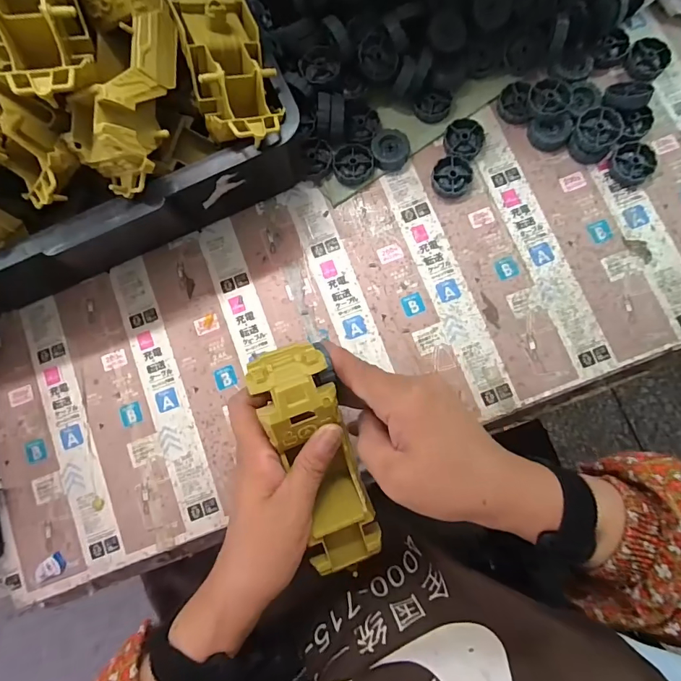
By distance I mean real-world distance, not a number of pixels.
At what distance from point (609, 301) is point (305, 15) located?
15.33 inches

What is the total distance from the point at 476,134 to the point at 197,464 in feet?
1.358

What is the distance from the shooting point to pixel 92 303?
416 millimetres

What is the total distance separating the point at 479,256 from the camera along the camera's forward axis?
1.327 feet

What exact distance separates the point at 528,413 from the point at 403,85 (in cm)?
33.1

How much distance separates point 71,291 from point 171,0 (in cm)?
27.1

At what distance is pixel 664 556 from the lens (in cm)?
24.3

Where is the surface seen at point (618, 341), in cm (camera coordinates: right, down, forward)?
(25.4, 0.1, 38.3)

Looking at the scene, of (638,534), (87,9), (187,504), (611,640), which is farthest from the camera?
(187,504)

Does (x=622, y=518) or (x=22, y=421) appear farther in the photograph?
(x=22, y=421)

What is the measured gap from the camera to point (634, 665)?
202mm

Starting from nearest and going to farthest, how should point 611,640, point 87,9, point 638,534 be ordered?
point 611,640, point 638,534, point 87,9

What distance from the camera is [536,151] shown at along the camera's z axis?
16.40 inches

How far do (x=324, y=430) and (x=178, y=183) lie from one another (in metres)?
0.218

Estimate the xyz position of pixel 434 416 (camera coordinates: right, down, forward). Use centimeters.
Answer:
(5.5, 4.5, 24.6)

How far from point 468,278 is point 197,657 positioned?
0.358m

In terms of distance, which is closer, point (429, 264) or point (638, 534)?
point (638, 534)

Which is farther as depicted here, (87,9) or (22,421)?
(22,421)

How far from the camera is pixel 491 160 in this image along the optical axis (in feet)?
1.368

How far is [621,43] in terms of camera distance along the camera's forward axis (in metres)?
0.412

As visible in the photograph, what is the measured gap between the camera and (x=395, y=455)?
0.258 metres

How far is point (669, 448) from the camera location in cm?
96.2

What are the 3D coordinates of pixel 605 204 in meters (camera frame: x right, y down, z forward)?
(0.254, -0.131, 0.402)
